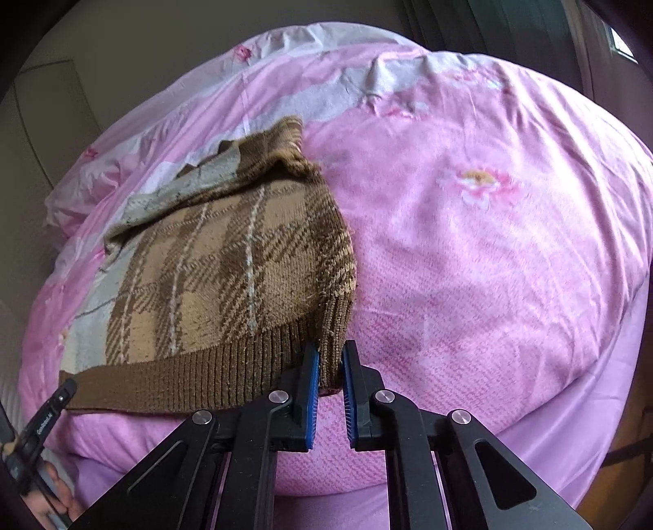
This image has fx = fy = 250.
please estimate depth for the spot at pixel 523,182
0.170 m

Camera distance of the spot at pixel 409,104?
0.308 m

How far does the camera sit from the spot at pixel 291,301?
0.155 m

For this image, is the camera closer to the spot at pixel 511,329 or not, when compared with the spot at pixel 265,78? Return a boolean.
true

